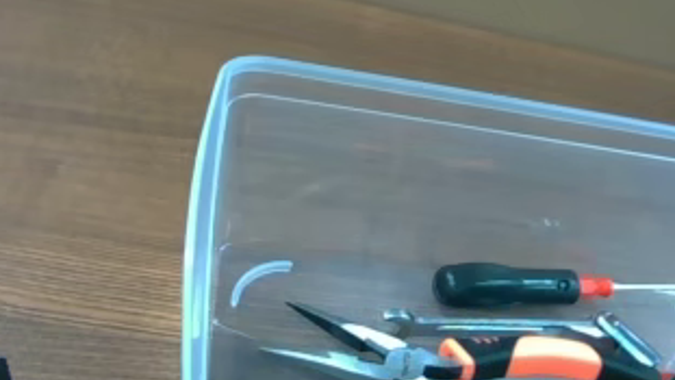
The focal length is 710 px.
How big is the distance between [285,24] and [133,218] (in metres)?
0.247

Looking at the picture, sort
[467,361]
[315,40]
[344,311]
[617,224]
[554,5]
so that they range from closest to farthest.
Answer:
1. [467,361]
2. [344,311]
3. [617,224]
4. [315,40]
5. [554,5]

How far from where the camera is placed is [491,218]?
34.7 centimetres

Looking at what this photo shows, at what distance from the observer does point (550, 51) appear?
24.47 inches

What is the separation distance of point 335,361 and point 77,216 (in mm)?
140

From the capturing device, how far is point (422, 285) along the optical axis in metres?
0.352

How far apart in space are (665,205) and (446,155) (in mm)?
122

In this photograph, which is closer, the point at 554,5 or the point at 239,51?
the point at 239,51

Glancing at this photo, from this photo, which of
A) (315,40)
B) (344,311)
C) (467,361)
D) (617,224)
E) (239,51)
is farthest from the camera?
(315,40)

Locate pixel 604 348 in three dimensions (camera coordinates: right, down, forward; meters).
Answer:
(0.114, 0.067, 0.301)

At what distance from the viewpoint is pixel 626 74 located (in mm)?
622

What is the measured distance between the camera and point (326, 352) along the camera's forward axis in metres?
0.297

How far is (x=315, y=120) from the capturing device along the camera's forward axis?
300 millimetres

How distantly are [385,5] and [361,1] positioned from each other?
22 millimetres

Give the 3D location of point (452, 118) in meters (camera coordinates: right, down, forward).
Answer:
(0.050, -0.032, 0.306)

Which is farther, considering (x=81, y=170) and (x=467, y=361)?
(x=81, y=170)

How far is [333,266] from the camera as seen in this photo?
0.349 metres

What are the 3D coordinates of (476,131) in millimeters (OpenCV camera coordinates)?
(62, -26, 312)

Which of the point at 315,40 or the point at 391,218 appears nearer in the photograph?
the point at 391,218

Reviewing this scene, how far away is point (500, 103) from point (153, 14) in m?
0.296

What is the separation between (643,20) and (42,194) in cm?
53.2

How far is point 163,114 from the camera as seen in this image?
1.350 ft

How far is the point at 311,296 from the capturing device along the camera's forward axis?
0.329 m
